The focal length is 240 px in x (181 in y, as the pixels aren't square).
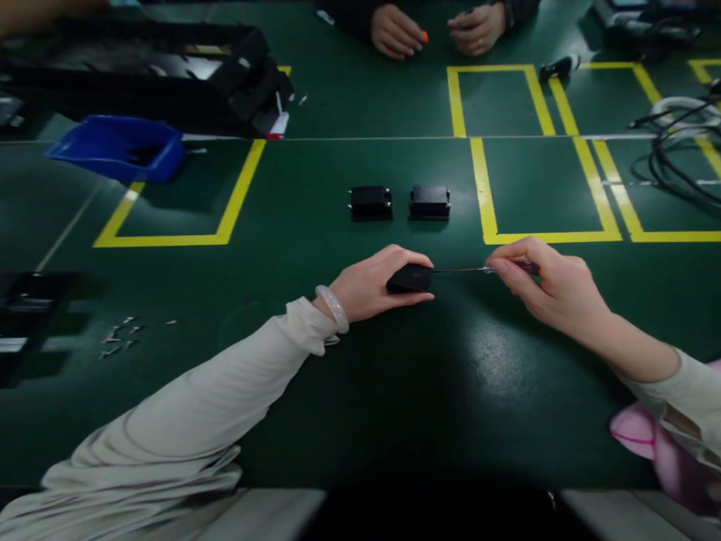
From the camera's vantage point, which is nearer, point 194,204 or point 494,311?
point 494,311

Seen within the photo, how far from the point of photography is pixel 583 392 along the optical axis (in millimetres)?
201

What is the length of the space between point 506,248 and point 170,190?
0.536 m

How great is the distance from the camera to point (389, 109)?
18.38 inches

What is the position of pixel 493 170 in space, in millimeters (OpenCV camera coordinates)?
(561, -573, 916)

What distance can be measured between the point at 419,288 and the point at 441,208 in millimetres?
163

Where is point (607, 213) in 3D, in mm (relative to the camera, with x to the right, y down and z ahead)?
(348, -110, 263)

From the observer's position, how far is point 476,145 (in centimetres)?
36.9

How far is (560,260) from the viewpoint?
139 mm

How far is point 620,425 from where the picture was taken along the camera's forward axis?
0.166 meters

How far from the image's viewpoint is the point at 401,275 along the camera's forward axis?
0.248m

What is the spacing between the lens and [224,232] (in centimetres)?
40.8

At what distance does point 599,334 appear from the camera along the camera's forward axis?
140 millimetres

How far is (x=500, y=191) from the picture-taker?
930mm

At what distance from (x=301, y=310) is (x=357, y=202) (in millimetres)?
195

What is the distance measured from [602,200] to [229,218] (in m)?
0.556

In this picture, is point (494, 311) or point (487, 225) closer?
point (494, 311)

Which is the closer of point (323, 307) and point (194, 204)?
point (323, 307)

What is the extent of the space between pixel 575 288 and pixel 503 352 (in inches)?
6.13

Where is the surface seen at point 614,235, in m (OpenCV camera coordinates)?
(0.340, -0.064, 0.246)

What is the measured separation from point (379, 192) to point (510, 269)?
23.2cm
